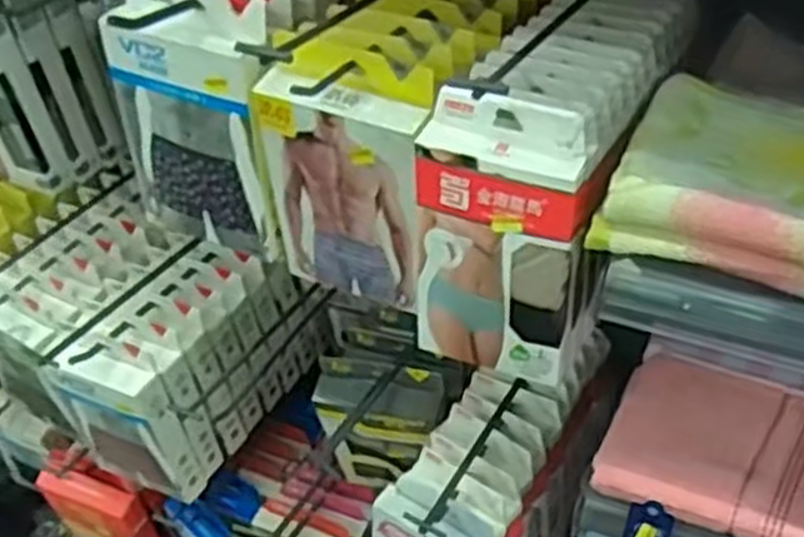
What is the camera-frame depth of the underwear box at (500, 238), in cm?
64.8
